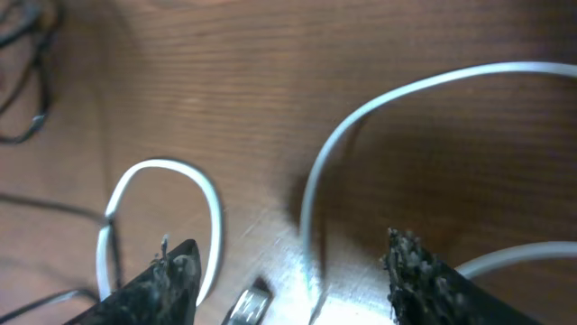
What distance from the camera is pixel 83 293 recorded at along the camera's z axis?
0.185 meters

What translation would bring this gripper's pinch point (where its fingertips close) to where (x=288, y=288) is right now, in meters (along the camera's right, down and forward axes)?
(0.001, 0.020, 0.032)

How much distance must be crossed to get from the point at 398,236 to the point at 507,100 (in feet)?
0.195

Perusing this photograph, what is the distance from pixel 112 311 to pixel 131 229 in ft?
0.403

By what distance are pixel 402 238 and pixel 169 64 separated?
0.490 ft

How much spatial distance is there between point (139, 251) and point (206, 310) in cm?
5.4

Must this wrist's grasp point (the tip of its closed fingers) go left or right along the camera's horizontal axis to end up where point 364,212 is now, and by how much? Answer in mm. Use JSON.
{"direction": "right", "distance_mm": 31}

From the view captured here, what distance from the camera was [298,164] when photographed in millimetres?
128

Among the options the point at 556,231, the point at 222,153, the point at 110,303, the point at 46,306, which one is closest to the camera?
the point at 110,303

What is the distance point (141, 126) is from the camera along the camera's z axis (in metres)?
0.172

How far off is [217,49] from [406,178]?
0.111 meters

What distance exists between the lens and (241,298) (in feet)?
0.446

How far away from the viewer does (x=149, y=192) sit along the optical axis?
16.6 centimetres

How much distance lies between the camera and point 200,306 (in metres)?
0.146

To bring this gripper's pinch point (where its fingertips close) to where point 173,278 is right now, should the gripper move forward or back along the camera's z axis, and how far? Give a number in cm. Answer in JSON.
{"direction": "back", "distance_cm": 1.7}

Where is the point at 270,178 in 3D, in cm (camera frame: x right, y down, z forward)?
(-0.7, 0.8, 13.4)

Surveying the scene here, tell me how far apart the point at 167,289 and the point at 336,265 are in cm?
6.8

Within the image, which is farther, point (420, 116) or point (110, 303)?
point (420, 116)

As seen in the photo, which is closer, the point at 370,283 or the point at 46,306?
the point at 370,283

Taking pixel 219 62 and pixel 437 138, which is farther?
pixel 219 62

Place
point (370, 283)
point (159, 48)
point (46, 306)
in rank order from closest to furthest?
1. point (370, 283)
2. point (159, 48)
3. point (46, 306)

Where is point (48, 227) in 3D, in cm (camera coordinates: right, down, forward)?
(-16.9, 4.7, 20.6)

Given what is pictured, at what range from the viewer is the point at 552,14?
0.308 feet

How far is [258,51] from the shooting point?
0.141 meters

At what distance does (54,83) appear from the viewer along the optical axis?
21.4 centimetres

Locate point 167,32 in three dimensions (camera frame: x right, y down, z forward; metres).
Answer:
(-0.068, -0.074, 0.168)

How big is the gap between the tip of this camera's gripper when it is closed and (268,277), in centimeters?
4.1
